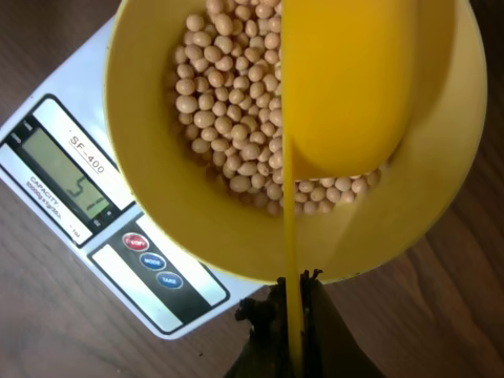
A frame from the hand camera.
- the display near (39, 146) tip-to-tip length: 5 centimeters
